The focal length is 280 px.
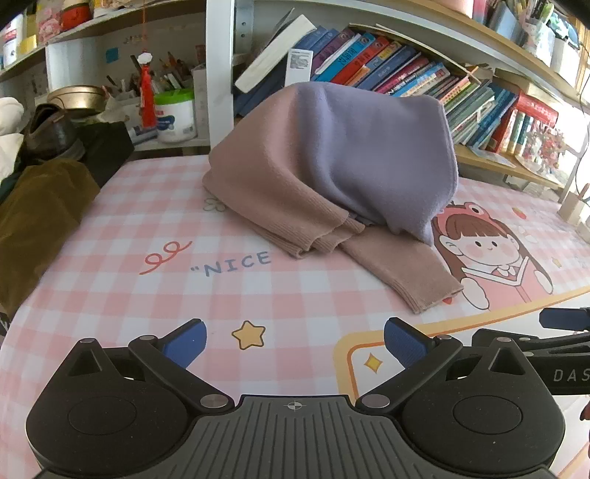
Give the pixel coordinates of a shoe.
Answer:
[52,133]

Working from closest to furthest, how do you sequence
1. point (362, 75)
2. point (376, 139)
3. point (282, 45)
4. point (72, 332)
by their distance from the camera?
point (72, 332) → point (376, 139) → point (282, 45) → point (362, 75)

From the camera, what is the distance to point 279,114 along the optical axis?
10.28 inches

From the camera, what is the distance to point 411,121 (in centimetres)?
27.0

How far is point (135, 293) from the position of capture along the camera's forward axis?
216 mm

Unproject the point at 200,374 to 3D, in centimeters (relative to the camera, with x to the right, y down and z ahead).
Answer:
(-6.7, 8.5, 17.2)

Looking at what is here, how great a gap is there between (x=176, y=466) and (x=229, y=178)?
0.883ft

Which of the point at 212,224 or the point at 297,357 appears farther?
the point at 212,224

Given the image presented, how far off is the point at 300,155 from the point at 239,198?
0.254 ft

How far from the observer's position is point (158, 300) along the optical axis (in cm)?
21.5

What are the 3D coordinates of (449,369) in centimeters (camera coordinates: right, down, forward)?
(5.1, 3.8, 7.5)

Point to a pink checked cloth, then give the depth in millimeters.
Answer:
(184,295), 222 millimeters

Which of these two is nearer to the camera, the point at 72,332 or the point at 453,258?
the point at 72,332

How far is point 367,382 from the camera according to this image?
0.583 feet

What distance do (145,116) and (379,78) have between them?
1.417 feet

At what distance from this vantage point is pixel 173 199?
327 mm

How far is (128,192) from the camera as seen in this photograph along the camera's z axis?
33.7cm

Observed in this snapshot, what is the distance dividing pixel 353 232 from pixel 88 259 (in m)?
0.290

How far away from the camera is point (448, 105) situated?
460 mm
